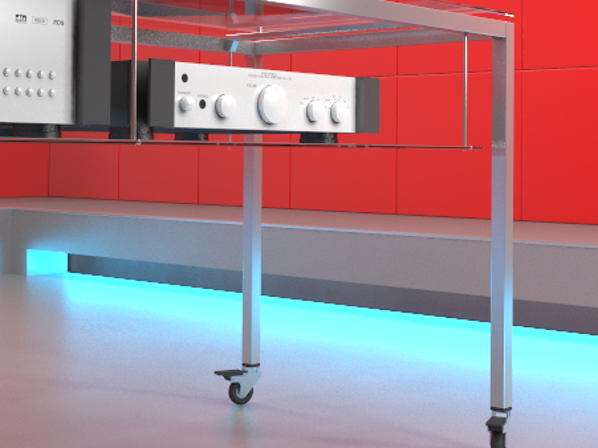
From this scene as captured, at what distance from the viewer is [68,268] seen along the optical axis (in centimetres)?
452

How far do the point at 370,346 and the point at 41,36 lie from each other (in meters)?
1.83

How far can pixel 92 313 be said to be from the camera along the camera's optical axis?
3393 mm

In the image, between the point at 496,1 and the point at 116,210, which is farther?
the point at 116,210

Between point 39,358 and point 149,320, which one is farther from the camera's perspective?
point 149,320

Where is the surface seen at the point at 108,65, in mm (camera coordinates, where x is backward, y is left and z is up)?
(-1250, 206, 170)

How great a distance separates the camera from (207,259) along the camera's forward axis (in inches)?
148

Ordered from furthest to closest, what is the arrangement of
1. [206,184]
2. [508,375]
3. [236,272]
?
[206,184], [236,272], [508,375]

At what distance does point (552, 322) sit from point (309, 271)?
0.71 meters

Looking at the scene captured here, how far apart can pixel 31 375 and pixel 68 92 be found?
4.38 ft

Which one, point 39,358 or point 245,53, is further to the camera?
point 39,358

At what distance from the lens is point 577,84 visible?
12.5ft

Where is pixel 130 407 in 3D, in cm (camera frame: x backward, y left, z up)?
(-217, 31, -33)

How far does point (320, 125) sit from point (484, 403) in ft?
2.98

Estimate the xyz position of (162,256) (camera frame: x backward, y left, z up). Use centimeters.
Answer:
(-390, 45, -11)

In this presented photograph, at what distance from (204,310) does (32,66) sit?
7.68ft

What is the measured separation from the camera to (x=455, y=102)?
4.09 meters

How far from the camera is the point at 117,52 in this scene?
17.0 ft

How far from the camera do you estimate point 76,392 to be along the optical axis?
7.49ft

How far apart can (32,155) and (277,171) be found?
1440mm

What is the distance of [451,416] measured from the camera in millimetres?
2147

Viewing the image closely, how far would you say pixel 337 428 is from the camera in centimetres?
204

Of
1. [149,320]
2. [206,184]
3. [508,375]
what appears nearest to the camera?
[508,375]
